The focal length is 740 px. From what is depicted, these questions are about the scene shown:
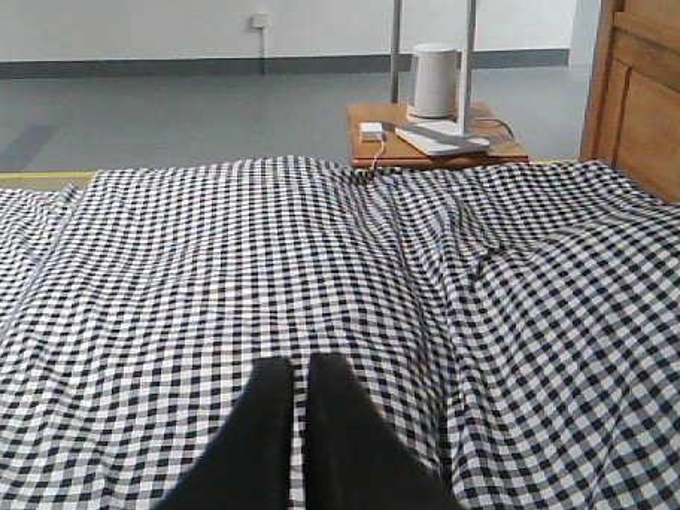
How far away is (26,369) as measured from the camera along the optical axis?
0.801m

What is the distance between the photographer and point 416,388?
0.779 m

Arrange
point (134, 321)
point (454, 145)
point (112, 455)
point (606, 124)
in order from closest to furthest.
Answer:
point (112, 455)
point (134, 321)
point (606, 124)
point (454, 145)

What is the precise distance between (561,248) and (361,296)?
0.255 meters

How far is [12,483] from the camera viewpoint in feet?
2.081

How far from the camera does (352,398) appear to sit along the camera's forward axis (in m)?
0.101

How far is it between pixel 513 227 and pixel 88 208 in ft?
2.367

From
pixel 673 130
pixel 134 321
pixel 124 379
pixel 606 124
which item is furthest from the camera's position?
pixel 606 124

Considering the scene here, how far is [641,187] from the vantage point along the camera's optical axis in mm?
1370

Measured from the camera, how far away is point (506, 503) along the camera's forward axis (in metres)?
0.696

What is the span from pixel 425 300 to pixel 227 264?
0.274 metres

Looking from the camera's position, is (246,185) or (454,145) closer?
(246,185)

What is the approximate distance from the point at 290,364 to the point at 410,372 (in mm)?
706

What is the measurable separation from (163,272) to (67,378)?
0.864 ft

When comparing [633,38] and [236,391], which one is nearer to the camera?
[236,391]

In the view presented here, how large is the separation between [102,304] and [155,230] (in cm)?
25.2

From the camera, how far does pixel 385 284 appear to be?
0.964 m

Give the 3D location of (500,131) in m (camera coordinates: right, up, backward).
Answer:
(0.395, 0.304, -1.831)

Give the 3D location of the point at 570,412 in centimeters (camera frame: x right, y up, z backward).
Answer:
(22.7, -15.5, -75.4)

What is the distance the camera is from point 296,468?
0.352 feet

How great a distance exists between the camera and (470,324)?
92.5 centimetres

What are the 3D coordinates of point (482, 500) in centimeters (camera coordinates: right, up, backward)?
(13.0, -22.4, -69.5)

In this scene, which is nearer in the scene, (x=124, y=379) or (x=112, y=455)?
(x=112, y=455)
